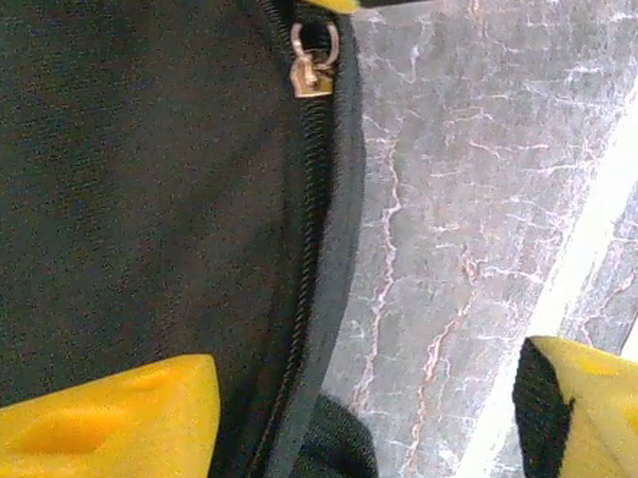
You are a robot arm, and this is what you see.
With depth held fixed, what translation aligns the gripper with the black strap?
1.2cm to the left; 12.9cm down.
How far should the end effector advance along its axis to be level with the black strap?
7.4cm.
